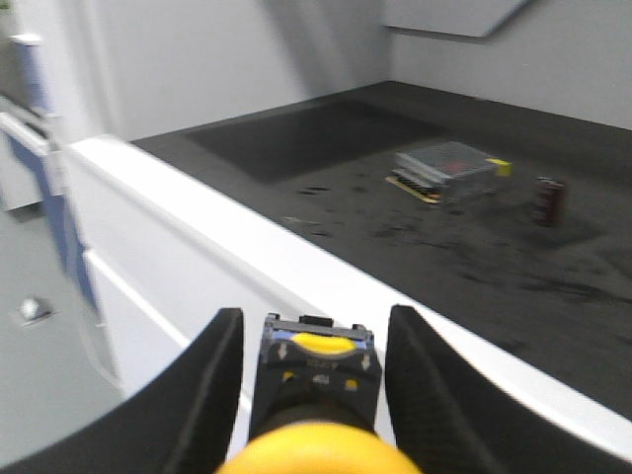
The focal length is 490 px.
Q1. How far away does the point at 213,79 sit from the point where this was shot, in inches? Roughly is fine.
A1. It's 36 inches away.

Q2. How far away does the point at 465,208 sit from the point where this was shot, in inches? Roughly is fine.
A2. It's 24 inches away.

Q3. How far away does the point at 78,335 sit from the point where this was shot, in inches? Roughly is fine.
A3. It's 66 inches away.

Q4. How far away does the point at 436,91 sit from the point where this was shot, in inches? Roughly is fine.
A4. It's 46 inches away.

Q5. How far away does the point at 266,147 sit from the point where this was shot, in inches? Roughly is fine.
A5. It's 32 inches away.

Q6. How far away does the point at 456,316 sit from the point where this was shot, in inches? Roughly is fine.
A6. It's 17 inches away.

